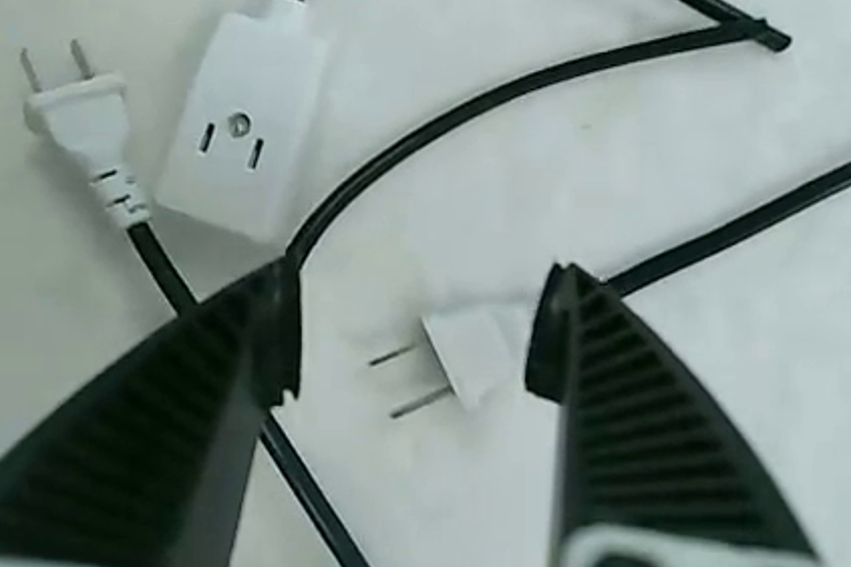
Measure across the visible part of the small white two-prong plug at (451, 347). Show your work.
Actual size ~ 2.2 cm
Opposite edges: (444, 311), (464, 407)
Size in the image = sqrt((464 - 444)**2 + (407 - 311)**2) = 98 px
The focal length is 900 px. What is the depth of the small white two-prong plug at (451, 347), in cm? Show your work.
Distance = focal length * actual size / size in the image = 900 * 2.2 / 98 = 20.2 cm
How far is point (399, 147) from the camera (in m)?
0.208
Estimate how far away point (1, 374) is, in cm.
22.4
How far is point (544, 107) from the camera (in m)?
0.207
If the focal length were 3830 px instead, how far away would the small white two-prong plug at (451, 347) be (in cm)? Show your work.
Distance = focal length * actual size / size in the image = 3830 * 2.2 / 98 = 86.0 cm
